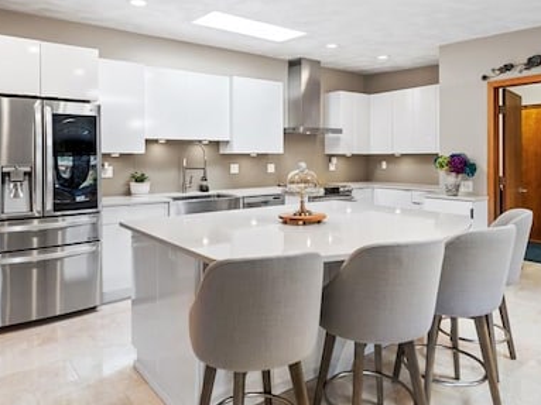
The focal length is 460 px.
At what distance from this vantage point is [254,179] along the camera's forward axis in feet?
18.8

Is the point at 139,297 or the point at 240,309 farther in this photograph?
the point at 139,297

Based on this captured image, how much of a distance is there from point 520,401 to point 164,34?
4.17m

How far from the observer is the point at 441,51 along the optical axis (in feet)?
16.5

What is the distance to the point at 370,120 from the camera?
6508mm

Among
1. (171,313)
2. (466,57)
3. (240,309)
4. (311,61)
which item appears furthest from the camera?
(311,61)

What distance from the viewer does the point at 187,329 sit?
7.33ft

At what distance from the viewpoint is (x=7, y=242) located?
341 cm

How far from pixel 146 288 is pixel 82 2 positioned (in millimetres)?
2428

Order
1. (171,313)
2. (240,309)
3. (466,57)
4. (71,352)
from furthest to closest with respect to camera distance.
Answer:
(466,57), (71,352), (171,313), (240,309)

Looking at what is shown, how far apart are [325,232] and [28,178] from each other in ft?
7.79

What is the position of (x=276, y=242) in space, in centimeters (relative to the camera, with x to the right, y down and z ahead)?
(3, 18, 221)

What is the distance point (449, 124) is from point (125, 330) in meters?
3.91

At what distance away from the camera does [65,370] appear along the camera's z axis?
113 inches

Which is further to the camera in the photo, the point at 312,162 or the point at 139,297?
the point at 312,162

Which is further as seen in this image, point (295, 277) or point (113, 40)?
point (113, 40)

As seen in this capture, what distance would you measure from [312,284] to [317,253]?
0.39 feet

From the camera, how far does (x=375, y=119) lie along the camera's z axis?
6.44m

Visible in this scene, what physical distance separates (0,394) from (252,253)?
178 cm

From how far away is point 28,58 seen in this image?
11.3 feet

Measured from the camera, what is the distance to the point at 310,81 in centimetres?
577

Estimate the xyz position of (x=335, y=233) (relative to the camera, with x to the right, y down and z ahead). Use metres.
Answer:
(0.34, 0.16, 2.42)

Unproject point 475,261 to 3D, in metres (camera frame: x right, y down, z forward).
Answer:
(0.95, 0.27, 2.17)
